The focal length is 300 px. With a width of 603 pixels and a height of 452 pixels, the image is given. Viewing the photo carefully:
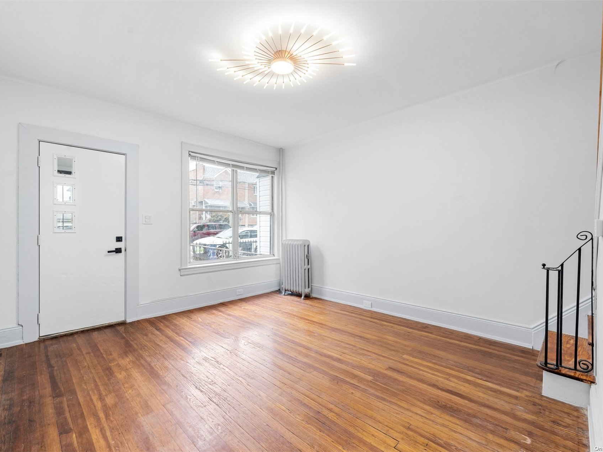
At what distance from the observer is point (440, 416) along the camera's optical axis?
195 cm

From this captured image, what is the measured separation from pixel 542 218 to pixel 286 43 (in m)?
2.92

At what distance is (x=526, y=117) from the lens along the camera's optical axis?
3106mm

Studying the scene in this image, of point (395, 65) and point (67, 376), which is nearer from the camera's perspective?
point (67, 376)

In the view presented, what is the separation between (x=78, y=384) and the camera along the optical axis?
7.41ft

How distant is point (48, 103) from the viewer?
10.5ft

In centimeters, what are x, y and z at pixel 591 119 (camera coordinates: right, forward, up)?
(261, 278, 96)

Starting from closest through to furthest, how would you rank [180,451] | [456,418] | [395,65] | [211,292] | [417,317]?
[180,451]
[456,418]
[395,65]
[417,317]
[211,292]

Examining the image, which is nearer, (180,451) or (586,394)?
(180,451)

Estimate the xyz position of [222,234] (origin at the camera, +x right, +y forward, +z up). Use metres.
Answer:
(-1.34, 5.02, -0.14)

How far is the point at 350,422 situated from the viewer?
1870mm

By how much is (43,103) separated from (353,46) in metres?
3.32

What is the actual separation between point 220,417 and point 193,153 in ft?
12.1

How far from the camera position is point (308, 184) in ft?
17.4

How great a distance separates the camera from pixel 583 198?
280 cm

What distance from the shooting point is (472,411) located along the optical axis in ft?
6.56

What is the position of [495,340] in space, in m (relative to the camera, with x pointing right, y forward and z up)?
(2.06, 3.25, -1.22)

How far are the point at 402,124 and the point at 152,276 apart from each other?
12.9ft

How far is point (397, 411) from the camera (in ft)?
6.55

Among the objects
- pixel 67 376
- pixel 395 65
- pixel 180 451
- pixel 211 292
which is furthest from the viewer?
pixel 211 292

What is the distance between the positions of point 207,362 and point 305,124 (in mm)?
3409

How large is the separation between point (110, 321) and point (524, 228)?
4791mm

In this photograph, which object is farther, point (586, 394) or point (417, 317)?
point (417, 317)
